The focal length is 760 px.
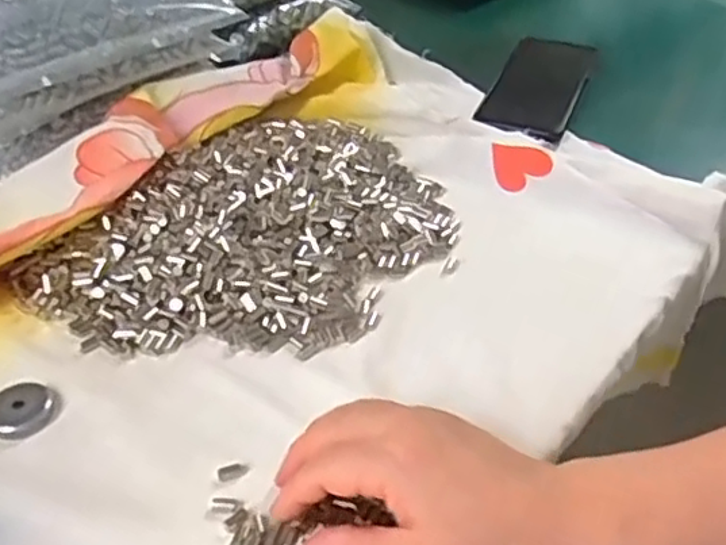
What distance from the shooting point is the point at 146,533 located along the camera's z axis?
0.36 metres

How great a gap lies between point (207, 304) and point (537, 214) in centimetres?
23.6

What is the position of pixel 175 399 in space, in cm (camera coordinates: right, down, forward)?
(-9.7, 6.6, 42.1)

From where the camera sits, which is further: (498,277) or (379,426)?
(498,277)

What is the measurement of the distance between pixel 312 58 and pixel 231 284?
0.24 metres

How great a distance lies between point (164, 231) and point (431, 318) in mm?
177

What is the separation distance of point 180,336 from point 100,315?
0.05 metres

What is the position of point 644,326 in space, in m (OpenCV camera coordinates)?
(0.175, 0.034, 0.463)

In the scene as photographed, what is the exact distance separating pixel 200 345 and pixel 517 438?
18.3cm

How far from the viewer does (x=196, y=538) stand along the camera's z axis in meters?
0.36

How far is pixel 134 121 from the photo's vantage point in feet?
1.75

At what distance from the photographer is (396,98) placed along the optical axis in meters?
0.63

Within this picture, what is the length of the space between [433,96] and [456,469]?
43.0 centimetres

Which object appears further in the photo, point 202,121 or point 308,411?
point 202,121

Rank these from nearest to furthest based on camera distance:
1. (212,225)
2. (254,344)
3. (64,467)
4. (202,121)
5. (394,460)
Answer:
(394,460)
(64,467)
(254,344)
(212,225)
(202,121)

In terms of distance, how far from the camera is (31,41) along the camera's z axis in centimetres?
50.1

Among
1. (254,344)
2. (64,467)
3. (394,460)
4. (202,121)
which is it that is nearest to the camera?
(394,460)

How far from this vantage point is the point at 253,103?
1.923 ft

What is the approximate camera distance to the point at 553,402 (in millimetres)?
423

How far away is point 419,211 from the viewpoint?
1.741ft

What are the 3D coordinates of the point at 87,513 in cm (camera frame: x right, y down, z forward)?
(-12.2, 10.7, 36.9)

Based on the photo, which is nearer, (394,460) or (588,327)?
(394,460)

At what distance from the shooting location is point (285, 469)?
37.3 centimetres
